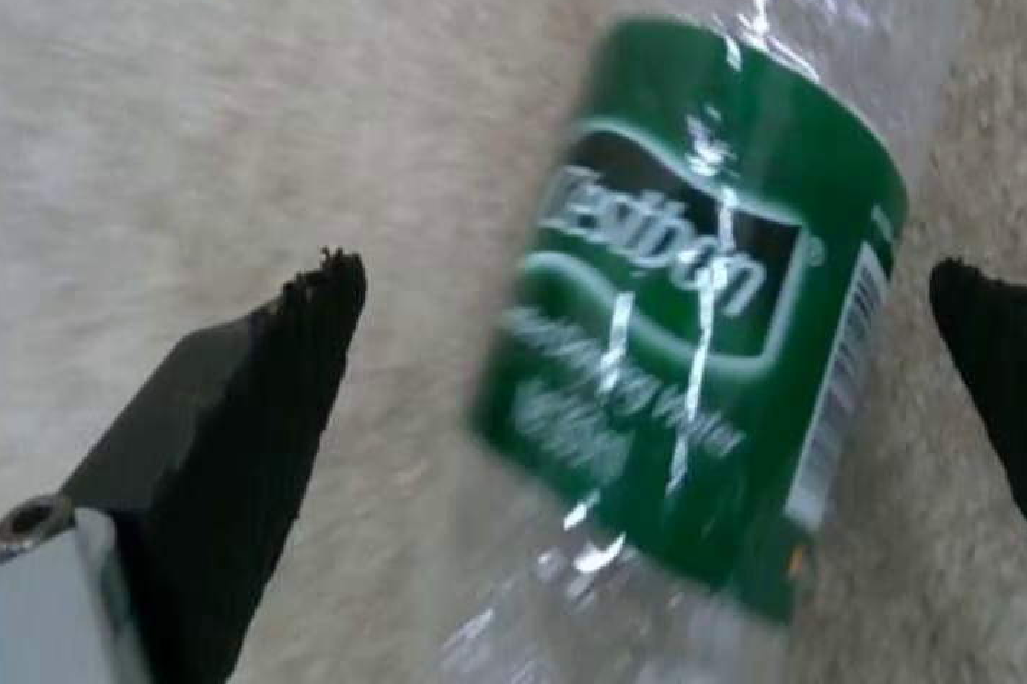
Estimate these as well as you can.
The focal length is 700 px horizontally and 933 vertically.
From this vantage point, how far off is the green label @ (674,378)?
10.9 cm
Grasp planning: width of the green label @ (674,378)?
5.9 cm
